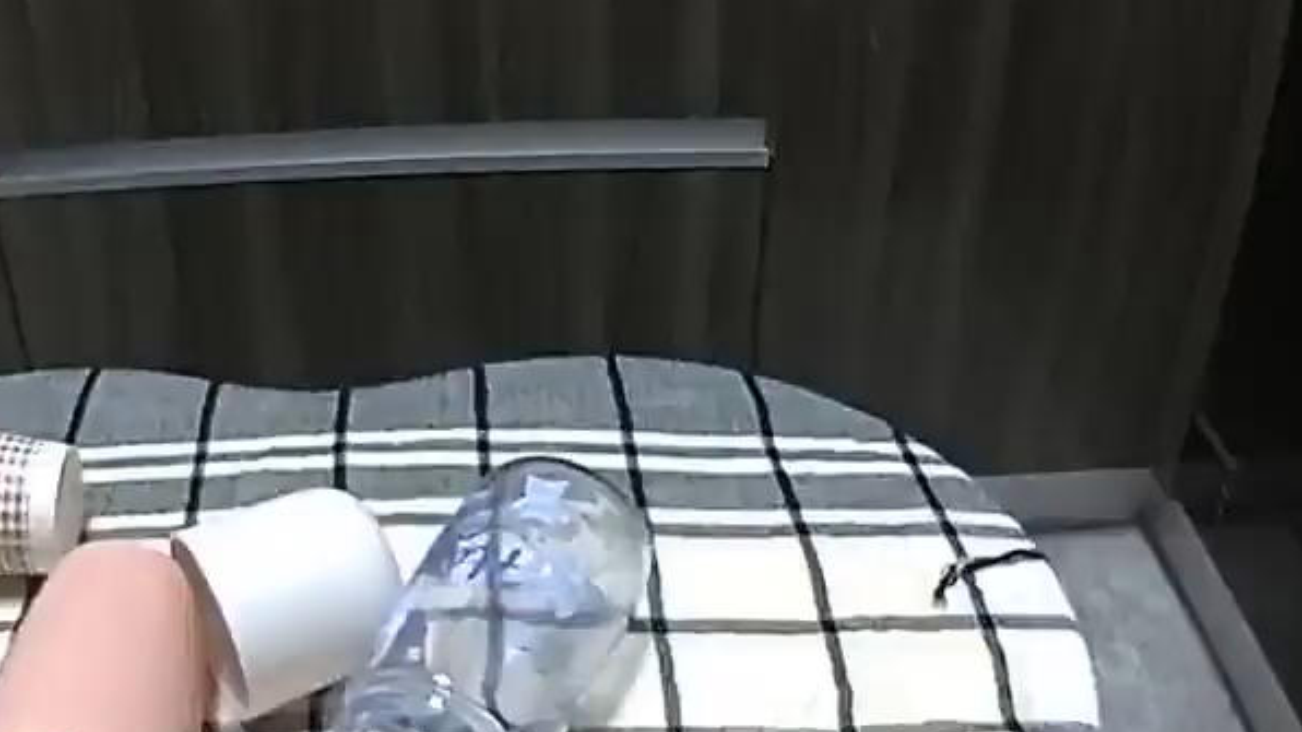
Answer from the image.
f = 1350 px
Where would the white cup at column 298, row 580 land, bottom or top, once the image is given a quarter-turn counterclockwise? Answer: Bottom.
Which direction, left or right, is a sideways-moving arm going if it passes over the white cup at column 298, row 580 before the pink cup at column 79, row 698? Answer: Left.
